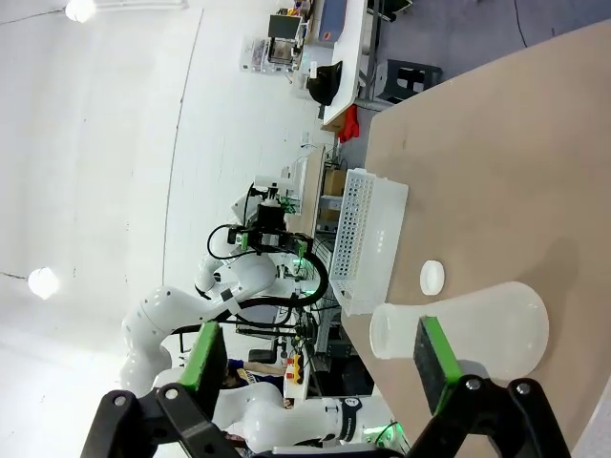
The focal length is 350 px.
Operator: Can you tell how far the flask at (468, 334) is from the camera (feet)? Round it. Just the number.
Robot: 1
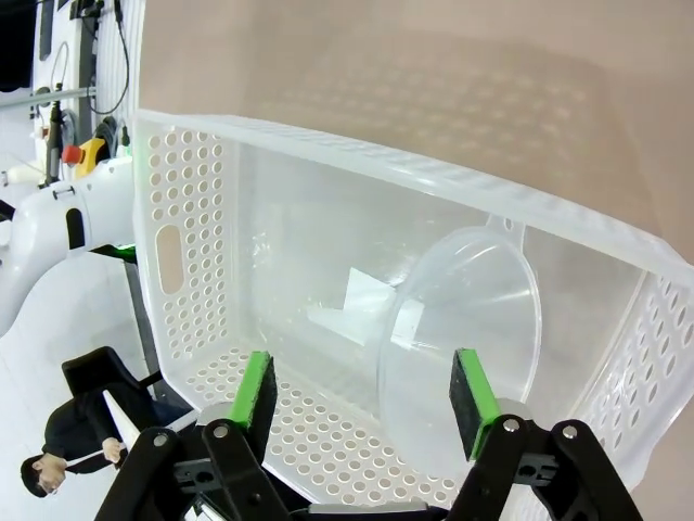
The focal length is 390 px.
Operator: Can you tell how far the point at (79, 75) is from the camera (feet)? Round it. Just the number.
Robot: 2
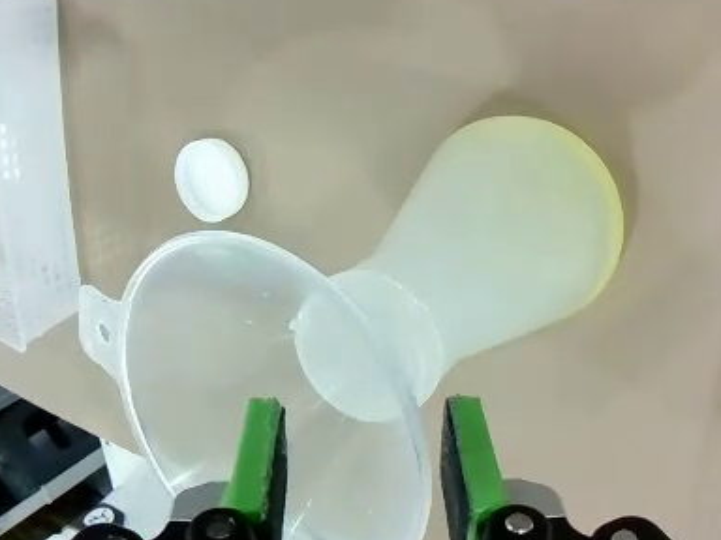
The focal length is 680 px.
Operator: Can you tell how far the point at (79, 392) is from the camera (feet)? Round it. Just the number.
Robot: 2
